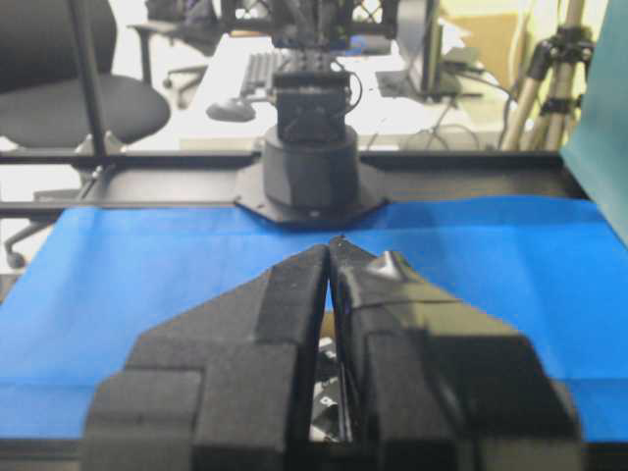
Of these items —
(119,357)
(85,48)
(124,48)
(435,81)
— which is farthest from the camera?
(124,48)

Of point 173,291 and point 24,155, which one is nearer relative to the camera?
point 173,291

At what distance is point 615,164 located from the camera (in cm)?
78.8

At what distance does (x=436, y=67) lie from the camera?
1.858m

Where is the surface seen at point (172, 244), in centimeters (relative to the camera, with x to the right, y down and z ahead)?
(-16.3, 0.0, 75.6)

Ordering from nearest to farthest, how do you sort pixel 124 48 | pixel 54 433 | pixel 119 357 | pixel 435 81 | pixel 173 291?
pixel 54 433 < pixel 119 357 < pixel 173 291 < pixel 435 81 < pixel 124 48

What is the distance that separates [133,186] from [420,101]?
3.612ft

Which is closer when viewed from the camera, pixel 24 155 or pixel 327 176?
pixel 327 176

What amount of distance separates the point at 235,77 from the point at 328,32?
120.2cm

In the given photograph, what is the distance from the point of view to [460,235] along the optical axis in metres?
0.776

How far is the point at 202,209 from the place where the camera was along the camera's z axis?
2.721ft

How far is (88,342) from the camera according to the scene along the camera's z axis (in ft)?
1.977

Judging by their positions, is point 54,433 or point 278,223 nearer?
point 54,433

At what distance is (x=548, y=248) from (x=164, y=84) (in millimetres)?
3510

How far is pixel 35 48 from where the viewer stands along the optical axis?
7.094ft

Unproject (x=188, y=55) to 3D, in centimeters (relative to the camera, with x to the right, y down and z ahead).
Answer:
(-80.6, -125.9, 424.1)

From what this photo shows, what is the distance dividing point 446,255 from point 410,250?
0.042m

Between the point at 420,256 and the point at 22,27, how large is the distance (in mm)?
1890

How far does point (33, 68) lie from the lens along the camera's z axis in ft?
7.167

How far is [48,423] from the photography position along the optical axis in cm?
51.6

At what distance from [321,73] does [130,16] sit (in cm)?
271.4

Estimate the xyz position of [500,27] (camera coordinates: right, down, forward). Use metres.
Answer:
(0.723, -0.822, 2.416)

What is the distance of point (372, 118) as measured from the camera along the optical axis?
165.9cm
